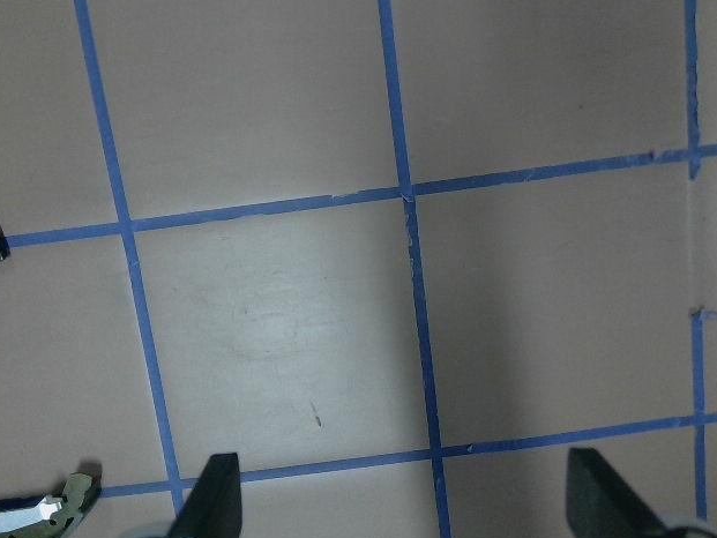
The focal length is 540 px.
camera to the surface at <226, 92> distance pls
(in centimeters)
43.7 cm
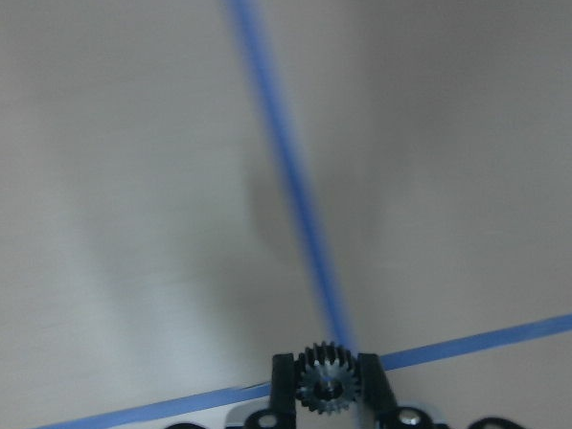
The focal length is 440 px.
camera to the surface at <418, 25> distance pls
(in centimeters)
20.3 cm
